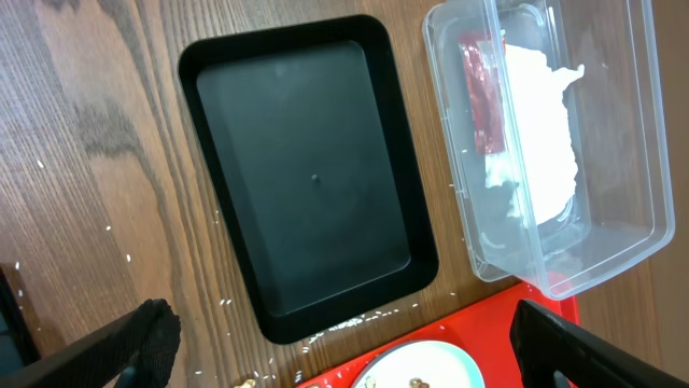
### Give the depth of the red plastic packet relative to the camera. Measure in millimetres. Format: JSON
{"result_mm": 386}

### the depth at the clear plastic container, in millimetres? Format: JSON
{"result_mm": 412}

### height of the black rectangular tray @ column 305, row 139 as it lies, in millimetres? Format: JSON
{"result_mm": 25}

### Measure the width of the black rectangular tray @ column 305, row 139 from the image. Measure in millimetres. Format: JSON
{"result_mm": 196}

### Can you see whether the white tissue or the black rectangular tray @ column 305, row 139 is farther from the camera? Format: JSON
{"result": "white tissue"}

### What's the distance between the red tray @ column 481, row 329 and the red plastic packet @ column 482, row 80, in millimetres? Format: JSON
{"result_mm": 298}

